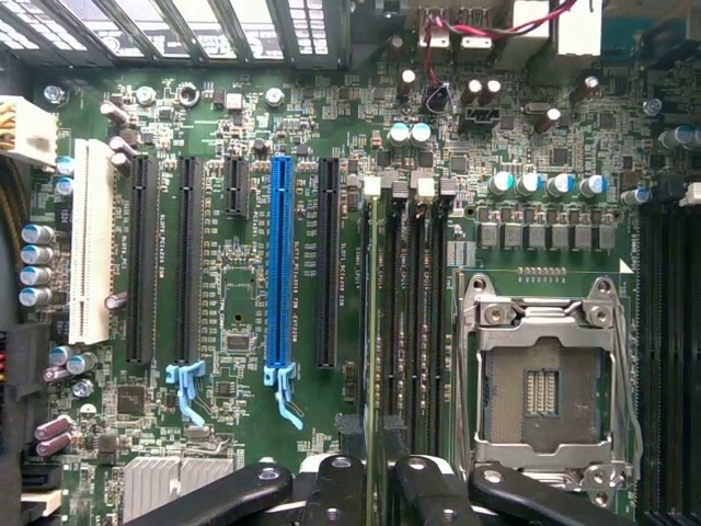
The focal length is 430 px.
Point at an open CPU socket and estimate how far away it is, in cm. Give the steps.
Position in the image: (544, 388)
Edges: (456, 388), (631, 393)
Span in pixels = sqrt((631 - 456)^2 + (393 - 388)^2) = 175 px
True span ≈ 7.7 cm
Distance = focal length * true span / span in pixels = 430 * 7.7 / 175 = 18.9 cm
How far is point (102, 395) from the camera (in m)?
0.191
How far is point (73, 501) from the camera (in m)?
0.190
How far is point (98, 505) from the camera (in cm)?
19.0
